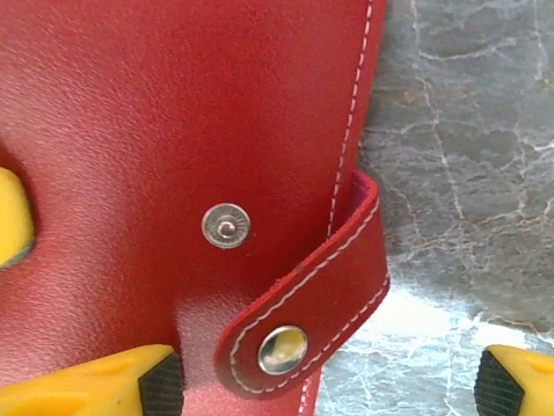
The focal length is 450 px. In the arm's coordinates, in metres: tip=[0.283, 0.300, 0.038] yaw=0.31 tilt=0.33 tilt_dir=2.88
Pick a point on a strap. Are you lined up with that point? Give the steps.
Strap: pixel (337, 285)
Where the gripper would land: (327, 364)
Error right in the image ≈ 0.002 m
Error up in the image ≈ 0.019 m
Image right, in the arm's axes = (cos(yaw), sin(yaw)) = (cos(0.31), sin(0.31)) = (0.952, 0.305)
Image up, in the arm's axes = (-sin(yaw), cos(yaw)) = (-0.305, 0.952)
Move = error right * image right + error up * image up = 0.002 * (0.952, 0.305) + 0.019 * (-0.305, 0.952) = (-0.004, 0.019) m
Goal = tip + move = (0.283, 0.300) + (-0.004, 0.019) = (0.279, 0.319) m
Distance to move = sqrt((-0.004)^2 + 0.019^2) = 0.019 m
Lined up (within 0.02 m)? 0.019 < 0.02, so yes
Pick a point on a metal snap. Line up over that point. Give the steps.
Metal snap: pixel (283, 349)
Where the gripper would land: (327, 364)
Error right in the image ≈ -0.005 m
Error up in the image ≈ 0.009 m
Image right, in the arm's axes = (cos(yaw), sin(yaw)) = (cos(0.31), sin(0.31)) = (0.952, 0.305)
Image up, in the arm's axes = (-sin(yaw), cos(yaw)) = (-0.305, 0.952)
Move = error right * image right + error up * image up = -0.005 * (0.952, 0.305) + 0.009 * (-0.305, 0.952) = (-0.008, 0.007) m
Goal = tip + move = (0.283, 0.300) + (-0.008, 0.007) = (0.275, 0.307) m
Distance to move = sqrt((-0.008)^2 + 0.007^2) = 0.011 m
Lined up already (within 0.02 m)? 0.011 < 0.02, so yes
